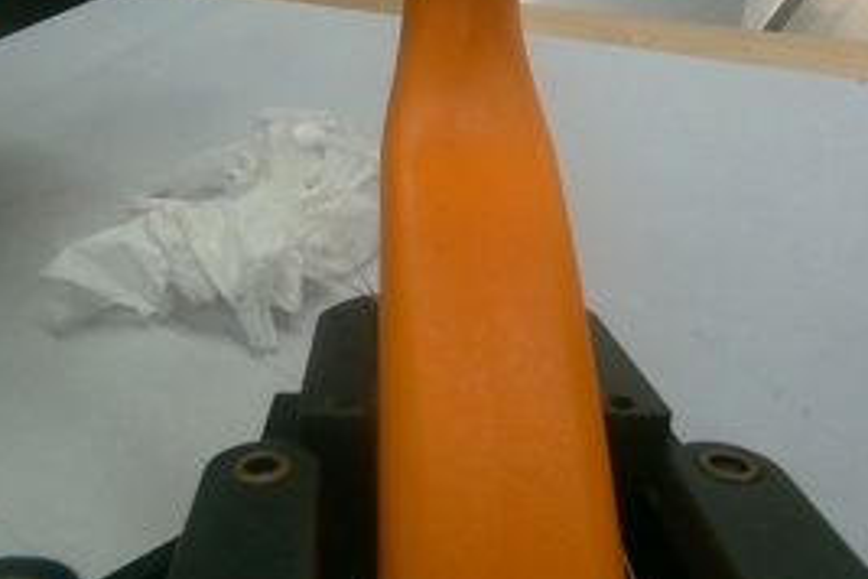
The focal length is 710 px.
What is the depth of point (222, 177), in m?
0.345
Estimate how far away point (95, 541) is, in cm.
20.6
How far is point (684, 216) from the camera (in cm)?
28.7
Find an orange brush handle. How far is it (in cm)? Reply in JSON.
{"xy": [502, 567], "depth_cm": 6.5}
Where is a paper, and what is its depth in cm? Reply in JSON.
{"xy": [258, 219], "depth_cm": 26.3}
